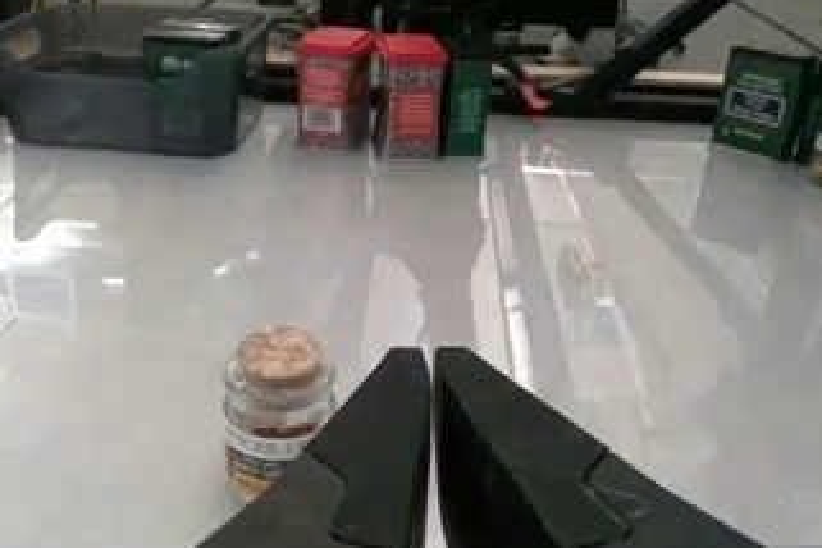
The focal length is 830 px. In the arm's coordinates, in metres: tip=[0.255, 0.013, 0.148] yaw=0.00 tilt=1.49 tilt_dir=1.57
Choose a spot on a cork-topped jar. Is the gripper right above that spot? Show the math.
Cork-topped jar: pixel (277, 377)
Spot straight below the gripper: below the picture
Error right in the picture ≈ -0.034 m
Error up in the picture ≈ 0.142 m
Picture right, in the arm's axes = (cos(yaw), sin(yaw)) = (cos(0.00), sin(0.00)) = (1.000, 0.000)
Picture up, in the arm's axes = (-sin(yaw), cos(yaw)) = (0.000, 1.000)
Move = error right × picture right + error up × picture up = -0.034 × (1.000, 0.000) + 0.142 × (0.000, 1.000) = (-0.034, 0.142) m
New position = tip + move = (0.255, 0.013) + (-0.034, 0.142) = (0.221, 0.155) m
Distance to move = √((-0.034)² + 0.142²) = 0.146 m
Lined up (within 0.02 m)? 0.146 ≥ 0.02, so no
